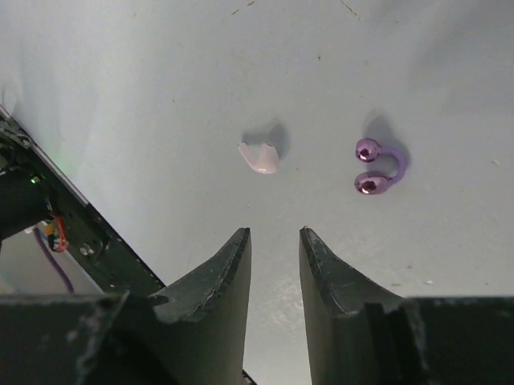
Is the purple earbud seen at x=368, y=150 on the left or right of the gripper as seen in the photo? Format: JSON
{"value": "right"}

Current distance from fingertips to the loose white earbud seen at x=260, y=160 in m? Roughly is fine. Format: JSON
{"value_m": 0.08}

By how much should the gripper move forward to bring its tips level with the purple earbud seen at x=368, y=150 in m? Roughly is fine. Format: JSON
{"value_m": 0.05}

